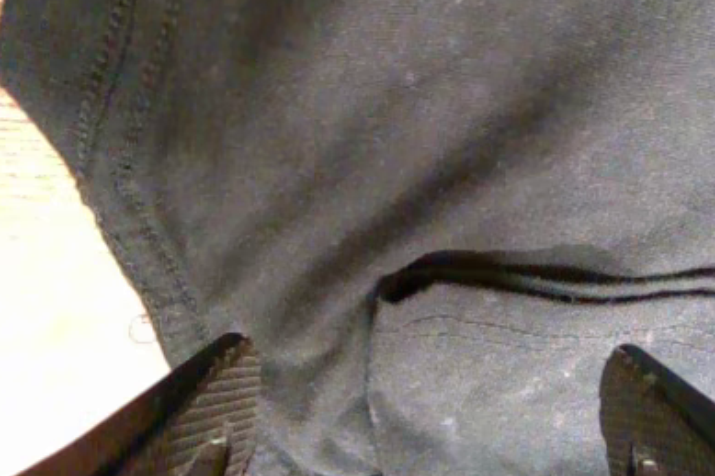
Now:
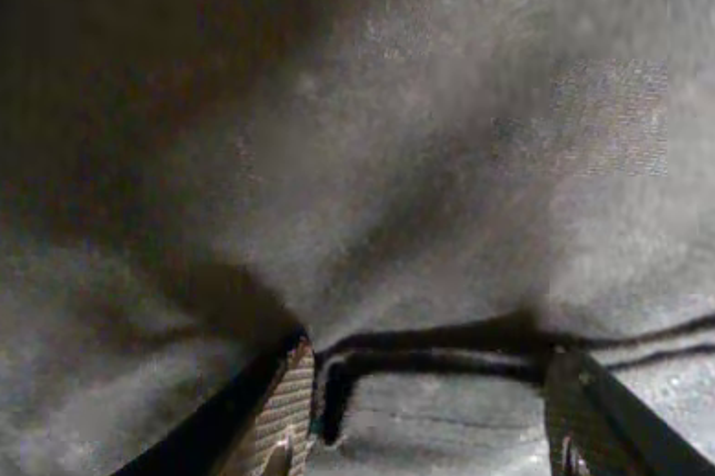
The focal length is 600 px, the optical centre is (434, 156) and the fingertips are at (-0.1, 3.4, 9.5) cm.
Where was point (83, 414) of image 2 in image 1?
[249, 298]
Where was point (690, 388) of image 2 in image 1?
[693, 326]
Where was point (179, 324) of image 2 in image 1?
[313, 236]
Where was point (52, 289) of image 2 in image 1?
[239, 205]
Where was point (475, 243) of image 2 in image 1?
[519, 195]
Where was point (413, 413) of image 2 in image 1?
[473, 319]
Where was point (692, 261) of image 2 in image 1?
[689, 221]
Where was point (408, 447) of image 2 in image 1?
[467, 345]
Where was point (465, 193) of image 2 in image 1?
[512, 157]
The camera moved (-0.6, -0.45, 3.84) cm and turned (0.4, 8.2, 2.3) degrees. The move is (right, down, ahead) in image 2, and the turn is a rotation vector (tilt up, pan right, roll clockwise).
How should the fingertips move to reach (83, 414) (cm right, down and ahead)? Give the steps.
In image 1: (249, 298)
Lens distortion: small
Without the rotation = (249, 298) rotated by (-0.4, -8.2, -2.3) degrees = (156, 320)
Disparity in y = 320 - 414 = -94 px
Pixels from centre = 320 - 156 = 164 px
Depth = (focal length * move down - pixels from centre * move ahead) / disparity = (600 * (-0.45) - 164 * 3.84) / (-94) = (-270 - 629.76) / (-94) = -899.76 / (-94) = 9.6 cm
Right of the camera = (x - centre x) * depth / focal length = (83 - 434) * 9.6 / 600 = -5.6 cm
Down from the camera = (y - centre y) * depth / focal length = (414 - 156) * 9.6 / 600 = 4.1 cm
From the fingertips = (right, down, depth) - fingertips = (-5.6, 4.1, 9.6) - (-0.1, 3.4, 9.5) = (-5.5, 0.7, 0.1) cm
Would the fingertips close on that exact spot? no
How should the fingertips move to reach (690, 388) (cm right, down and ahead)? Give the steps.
In image 1: (693, 326)
Lens distortion: small
Without the rotation = (693, 326) rotated by (-0.4, -8.2, -2.3) degrees = (603, 314)
Disparity in x = 603 - 690 = -87 px
Pixels from centre = 603 - 434 = 169 px
Depth = (focal length * move right - pixels from centre * move ahead) / disparity = (600 * (-0.6) - 169 * 3.84) / (-87) = (-360 - 648.96) / (-87) = -1008.96 / (-87) = 11.6 cm
Right of the camera = (x - centre x) * depth / focal length = (690 - 434) * 11.6 / 600 = 4.9 cm
Down from the camera = (y - centre y) * depth / focal length = (388 - 156) * 11.6 / 600 = 4.5 cm
From the fingertips = (right, down, depth) - fingertips = (4.9, 4.5, 11.6) - (-0.1, 3.4, 9.5) = (5.0, 1.1, 2.1) cm
Would the fingertips close on that exact spot? no
